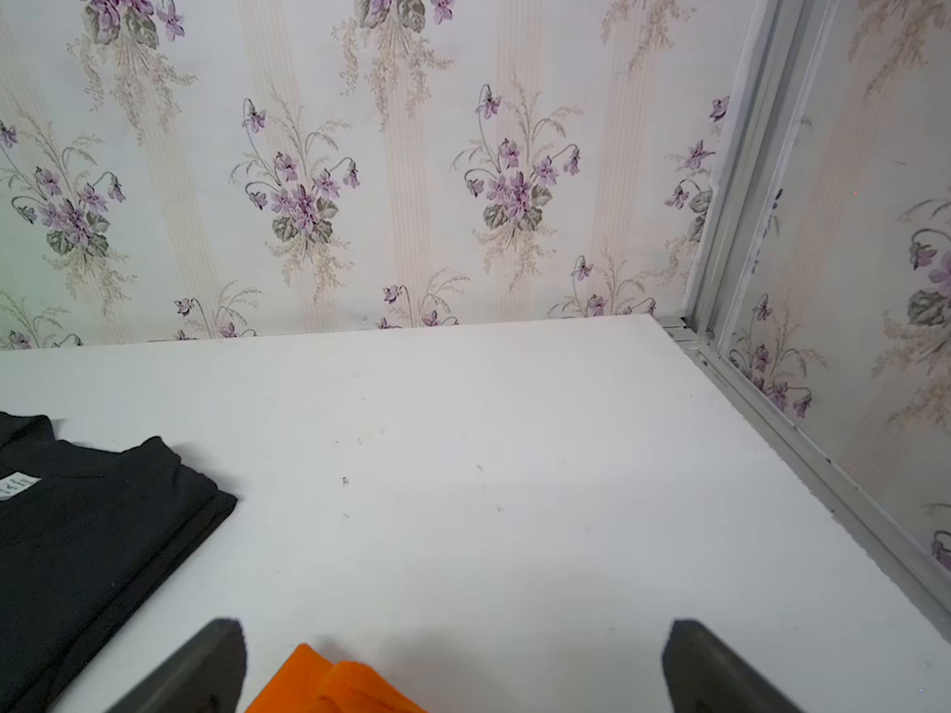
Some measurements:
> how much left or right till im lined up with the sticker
With respect to the gripper tips, the lateral displacement of the sticker is 28.6 centimetres to the left.
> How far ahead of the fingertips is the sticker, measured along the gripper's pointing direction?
In the pointing direction, the distance still to close between the jaws and the sticker is 17.2 centimetres.
